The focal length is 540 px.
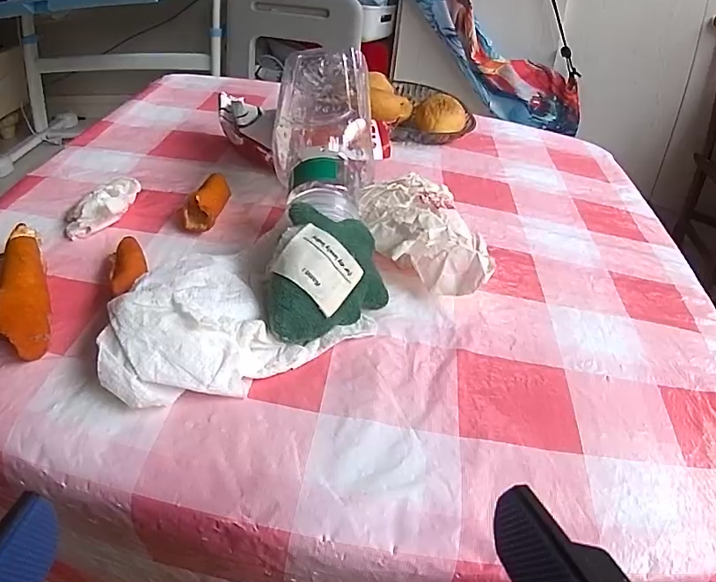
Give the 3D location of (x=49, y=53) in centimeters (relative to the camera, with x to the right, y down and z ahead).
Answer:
(-95.7, -80.6, 142.7)

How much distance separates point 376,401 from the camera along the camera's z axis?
0.729ft

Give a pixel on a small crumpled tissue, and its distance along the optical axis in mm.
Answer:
[101, 207], 294 mm

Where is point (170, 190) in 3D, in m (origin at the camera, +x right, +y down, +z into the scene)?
(-0.125, -0.070, 0.348)

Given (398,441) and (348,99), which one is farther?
(348,99)

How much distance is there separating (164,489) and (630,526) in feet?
0.593

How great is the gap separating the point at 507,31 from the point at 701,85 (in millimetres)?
590

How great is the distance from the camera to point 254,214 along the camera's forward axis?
0.336m

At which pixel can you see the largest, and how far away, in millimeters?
[22, 302], 209 millimeters

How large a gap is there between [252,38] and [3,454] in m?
1.296

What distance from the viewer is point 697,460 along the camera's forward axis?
0.703 feet

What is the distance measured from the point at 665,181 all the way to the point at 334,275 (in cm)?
150.6

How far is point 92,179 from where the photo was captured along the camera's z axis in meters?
0.353

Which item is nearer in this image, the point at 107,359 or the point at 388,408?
the point at 107,359

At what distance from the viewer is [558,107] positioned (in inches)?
49.14

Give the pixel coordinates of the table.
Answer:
(453, 425)

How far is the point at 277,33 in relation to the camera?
1.223 metres

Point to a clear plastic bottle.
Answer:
(321,126)

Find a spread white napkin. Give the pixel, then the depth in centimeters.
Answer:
(189,337), 20.6 centimeters

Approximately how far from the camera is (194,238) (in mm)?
305

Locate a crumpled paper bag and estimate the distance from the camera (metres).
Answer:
(431,232), 0.285 metres

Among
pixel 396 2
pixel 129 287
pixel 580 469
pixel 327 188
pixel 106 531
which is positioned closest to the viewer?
pixel 106 531

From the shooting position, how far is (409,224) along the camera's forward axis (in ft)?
0.959
